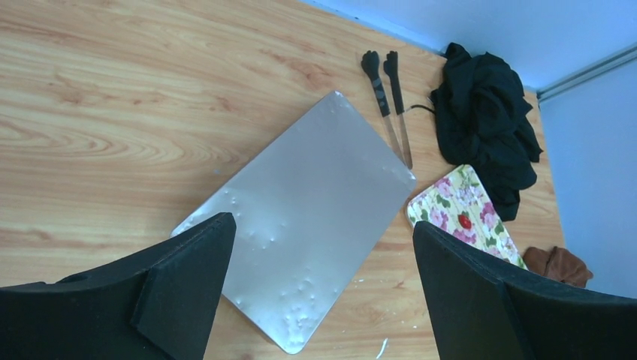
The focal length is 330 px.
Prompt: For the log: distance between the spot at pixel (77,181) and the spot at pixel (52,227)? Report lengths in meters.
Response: 0.057 m

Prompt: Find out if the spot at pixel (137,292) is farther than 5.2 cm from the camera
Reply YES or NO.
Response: YES

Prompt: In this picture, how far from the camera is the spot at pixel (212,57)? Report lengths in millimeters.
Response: 488 mm

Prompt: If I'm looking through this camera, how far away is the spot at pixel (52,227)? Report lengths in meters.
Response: 0.354 m

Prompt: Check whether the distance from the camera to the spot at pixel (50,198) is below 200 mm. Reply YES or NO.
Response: NO

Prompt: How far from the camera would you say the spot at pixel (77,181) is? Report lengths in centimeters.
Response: 37.5 cm

